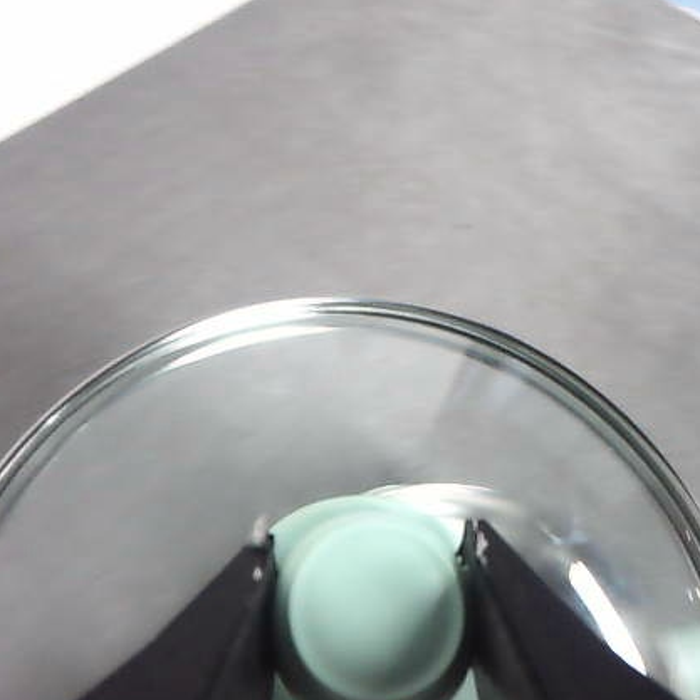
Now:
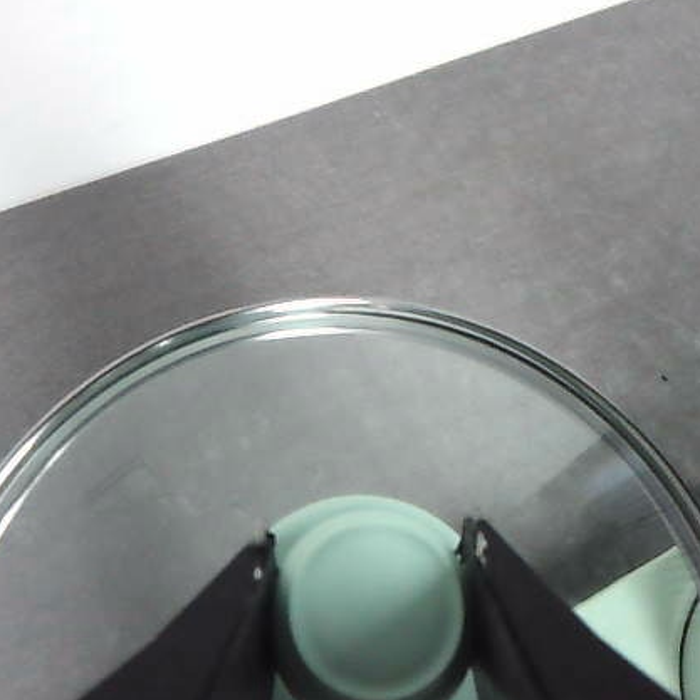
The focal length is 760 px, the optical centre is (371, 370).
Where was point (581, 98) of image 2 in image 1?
[129, 159]
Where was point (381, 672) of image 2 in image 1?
moved
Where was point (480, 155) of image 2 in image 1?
[22, 246]
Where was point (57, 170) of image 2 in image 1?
out of view
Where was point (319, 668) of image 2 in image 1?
moved
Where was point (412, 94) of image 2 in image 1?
out of view
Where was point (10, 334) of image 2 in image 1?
out of view
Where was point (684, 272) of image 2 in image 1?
hidden
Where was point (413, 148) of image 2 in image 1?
out of view
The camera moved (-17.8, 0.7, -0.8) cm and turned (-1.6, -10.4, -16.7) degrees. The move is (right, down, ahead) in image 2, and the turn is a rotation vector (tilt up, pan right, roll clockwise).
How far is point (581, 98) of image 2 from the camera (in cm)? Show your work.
Match in image 1: (129, 159)
Lens distortion: small
With the camera's turn undone = (129, 159) rotated by (1.6, 10.4, 16.7) degrees = (342, 104)
Parallax in x = 342 − 581 = -239 px
Pixels from centre = 342 − 371 = -29 px
Depth = (focal length × move right − pixels from centre × move ahead) ÷ parallax = (760 × (-17.8) − (-29) × (-0.8)) ÷ (-239) = (-13528 − 23.2) ÷ (-239) = -13551.2 ÷ (-239) = 56.7 cm
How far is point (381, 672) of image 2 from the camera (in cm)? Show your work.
Match in image 1: it moved, so can't triangulate
Depth by eye ≈ 10.1 cm
